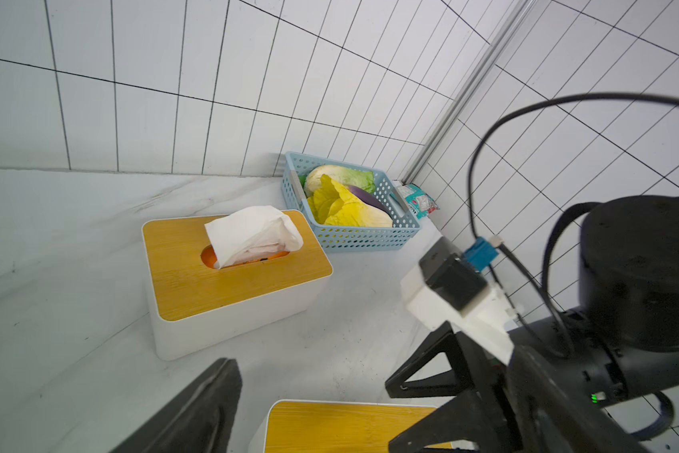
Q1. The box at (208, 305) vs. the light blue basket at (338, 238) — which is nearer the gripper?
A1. the box

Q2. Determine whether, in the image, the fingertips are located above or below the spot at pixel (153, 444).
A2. above

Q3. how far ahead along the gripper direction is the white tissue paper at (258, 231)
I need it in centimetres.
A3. 21.0 cm

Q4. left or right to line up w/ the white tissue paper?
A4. left

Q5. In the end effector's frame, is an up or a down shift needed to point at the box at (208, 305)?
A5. down

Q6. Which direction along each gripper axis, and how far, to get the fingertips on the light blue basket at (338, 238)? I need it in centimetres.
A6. left: 3.8 cm, then down: 18.8 cm, then forward: 38.4 cm

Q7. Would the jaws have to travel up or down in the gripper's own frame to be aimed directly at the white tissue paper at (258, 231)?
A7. down

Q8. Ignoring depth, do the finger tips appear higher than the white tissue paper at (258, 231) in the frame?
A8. no

